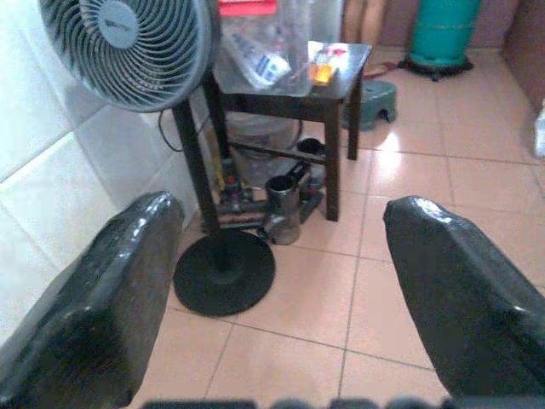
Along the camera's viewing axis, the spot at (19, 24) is 0.547 meters out.
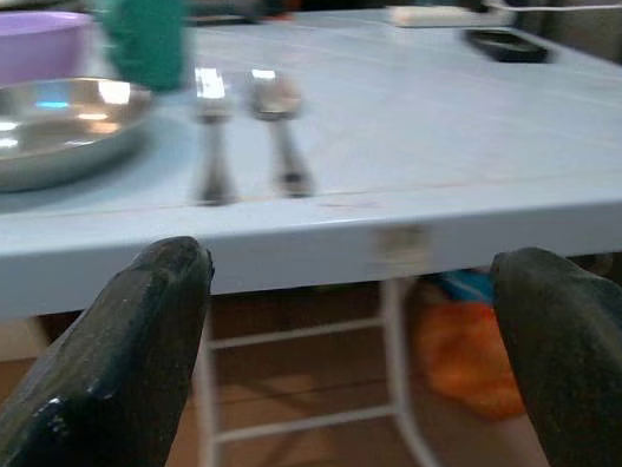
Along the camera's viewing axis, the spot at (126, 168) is 0.299 meters out.
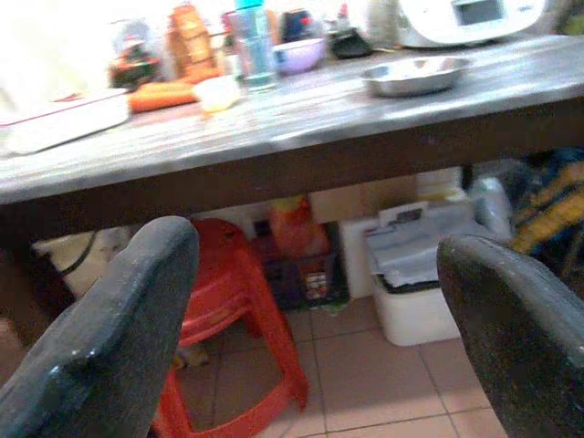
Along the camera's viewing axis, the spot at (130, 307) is 0.063 meters out.
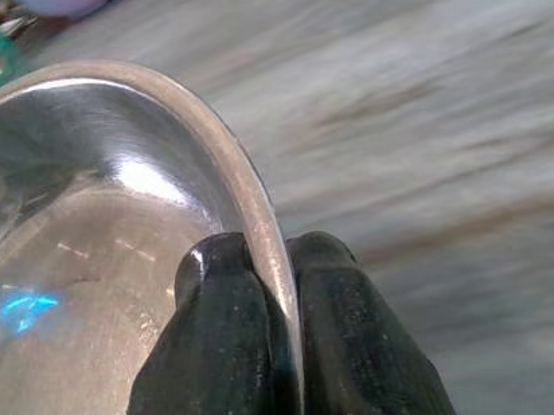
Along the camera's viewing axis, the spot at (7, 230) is 0.164 meters out.
